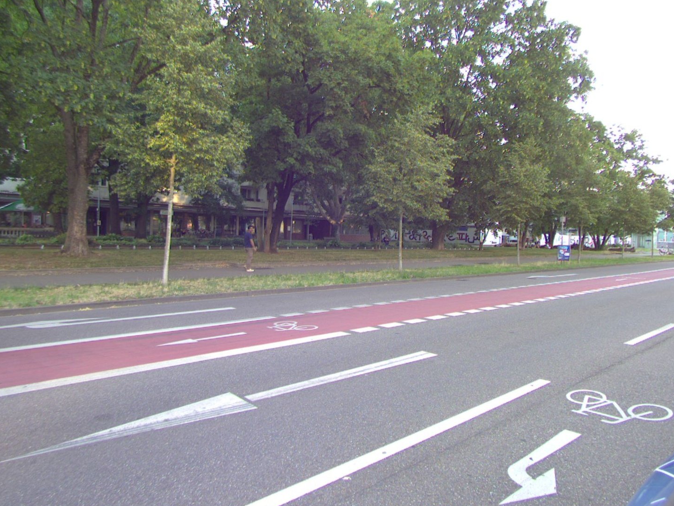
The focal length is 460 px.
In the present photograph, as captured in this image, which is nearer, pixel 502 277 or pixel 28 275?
pixel 28 275

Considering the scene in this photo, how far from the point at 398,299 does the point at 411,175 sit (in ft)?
31.2

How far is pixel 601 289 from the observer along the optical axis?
15252mm

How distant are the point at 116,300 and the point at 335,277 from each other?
7.63 m

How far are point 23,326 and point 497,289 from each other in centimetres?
1256

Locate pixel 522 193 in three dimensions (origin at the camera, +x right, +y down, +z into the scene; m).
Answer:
(10.20, -3.18, 26.50)

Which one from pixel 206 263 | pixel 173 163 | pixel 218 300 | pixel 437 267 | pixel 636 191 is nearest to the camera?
pixel 218 300

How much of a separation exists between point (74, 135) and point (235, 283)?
9801 millimetres

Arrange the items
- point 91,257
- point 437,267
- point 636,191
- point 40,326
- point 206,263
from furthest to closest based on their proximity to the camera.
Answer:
point 636,191 → point 437,267 → point 206,263 → point 91,257 → point 40,326

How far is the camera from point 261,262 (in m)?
19.4

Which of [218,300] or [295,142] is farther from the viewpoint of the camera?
[295,142]

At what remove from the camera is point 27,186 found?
21.0 meters

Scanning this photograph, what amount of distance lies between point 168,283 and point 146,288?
110 centimetres

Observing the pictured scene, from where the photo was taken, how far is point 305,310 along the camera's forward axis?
381 inches

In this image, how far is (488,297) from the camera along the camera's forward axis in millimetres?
12510

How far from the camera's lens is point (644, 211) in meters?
39.5

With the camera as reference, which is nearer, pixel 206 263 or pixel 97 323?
pixel 97 323

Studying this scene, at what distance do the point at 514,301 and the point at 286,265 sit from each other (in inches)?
409

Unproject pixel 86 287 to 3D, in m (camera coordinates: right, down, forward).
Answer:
(-6.39, 0.86, 11.35)

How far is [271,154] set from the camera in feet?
69.2

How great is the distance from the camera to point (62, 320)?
25.8 feet

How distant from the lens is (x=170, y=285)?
39.2 ft

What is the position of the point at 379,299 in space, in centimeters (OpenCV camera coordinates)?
(101, 111, 1159)
